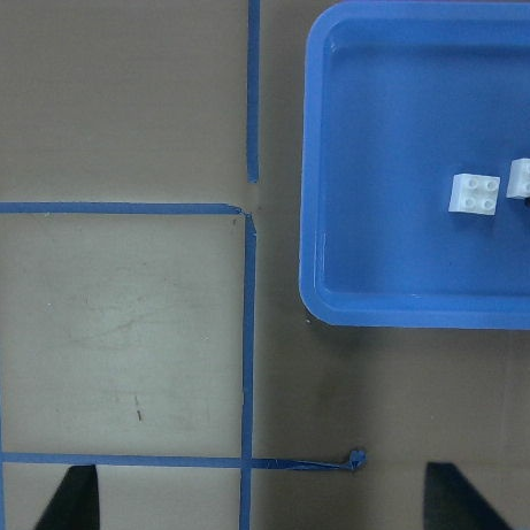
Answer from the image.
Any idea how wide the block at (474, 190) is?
37 mm
